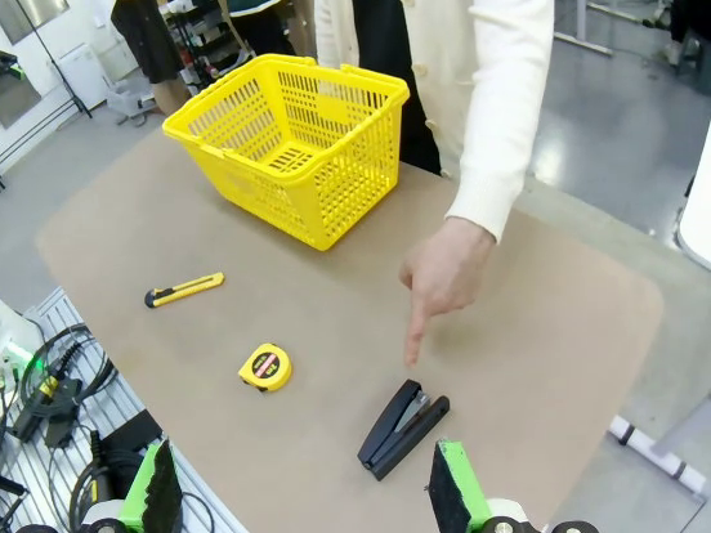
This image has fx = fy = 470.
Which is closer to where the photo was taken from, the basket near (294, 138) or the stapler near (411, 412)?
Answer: The stapler
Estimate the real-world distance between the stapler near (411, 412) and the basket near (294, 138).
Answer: Approximately 60.8 centimeters
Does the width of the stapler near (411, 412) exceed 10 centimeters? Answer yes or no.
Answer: No
